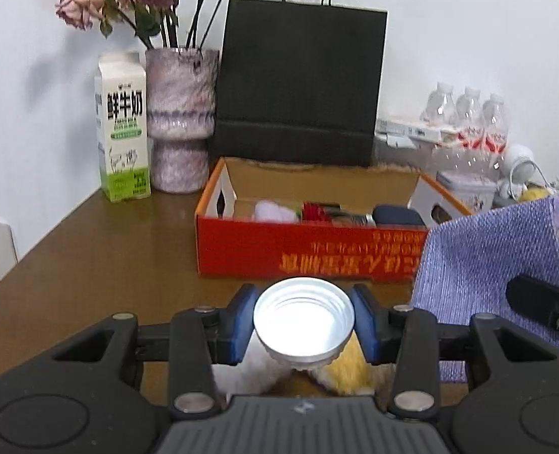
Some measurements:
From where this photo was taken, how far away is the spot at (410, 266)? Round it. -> 15 in
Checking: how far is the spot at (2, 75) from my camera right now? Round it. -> 24 in
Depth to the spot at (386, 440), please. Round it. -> 2 in
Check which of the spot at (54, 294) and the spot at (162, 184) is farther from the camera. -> the spot at (162, 184)
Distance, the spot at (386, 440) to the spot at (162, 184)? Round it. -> 24 in
